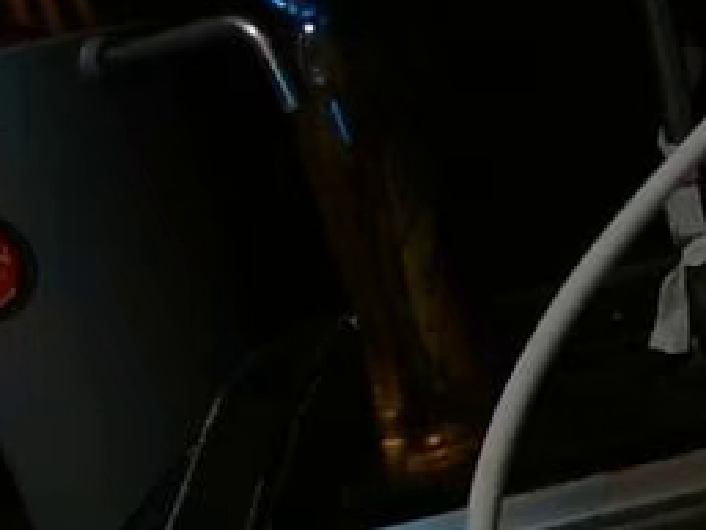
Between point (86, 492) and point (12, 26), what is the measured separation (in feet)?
0.789

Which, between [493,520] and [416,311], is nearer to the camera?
[493,520]

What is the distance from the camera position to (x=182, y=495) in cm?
7.9

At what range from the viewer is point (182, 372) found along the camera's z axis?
488mm

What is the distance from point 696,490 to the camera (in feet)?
1.592

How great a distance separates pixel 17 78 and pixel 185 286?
10.5 centimetres

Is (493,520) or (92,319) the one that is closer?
(493,520)

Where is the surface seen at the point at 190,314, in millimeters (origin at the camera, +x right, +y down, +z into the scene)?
(-66, 20, 489)

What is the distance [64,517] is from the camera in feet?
1.647

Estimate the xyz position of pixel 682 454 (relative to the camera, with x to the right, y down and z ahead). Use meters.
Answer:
(0.149, 0.086, 0.497)

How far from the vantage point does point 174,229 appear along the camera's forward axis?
483 millimetres

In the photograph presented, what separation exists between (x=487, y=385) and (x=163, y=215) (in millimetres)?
180

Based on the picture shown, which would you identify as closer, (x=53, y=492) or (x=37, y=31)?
(x=53, y=492)

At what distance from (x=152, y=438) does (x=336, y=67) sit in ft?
0.581

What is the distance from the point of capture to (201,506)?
7.7 cm

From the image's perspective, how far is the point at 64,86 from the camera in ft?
1.501

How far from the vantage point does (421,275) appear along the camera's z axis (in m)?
0.521

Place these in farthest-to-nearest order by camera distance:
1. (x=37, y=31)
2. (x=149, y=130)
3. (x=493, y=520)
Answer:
(x=37, y=31)
(x=149, y=130)
(x=493, y=520)

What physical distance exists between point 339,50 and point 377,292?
4.39 inches

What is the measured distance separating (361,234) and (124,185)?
0.107 meters

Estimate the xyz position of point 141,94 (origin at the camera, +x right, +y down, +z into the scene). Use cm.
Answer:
(-8.4, -7.0, 47.0)

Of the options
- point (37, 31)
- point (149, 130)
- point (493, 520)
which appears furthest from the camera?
point (37, 31)

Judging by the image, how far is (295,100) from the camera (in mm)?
392
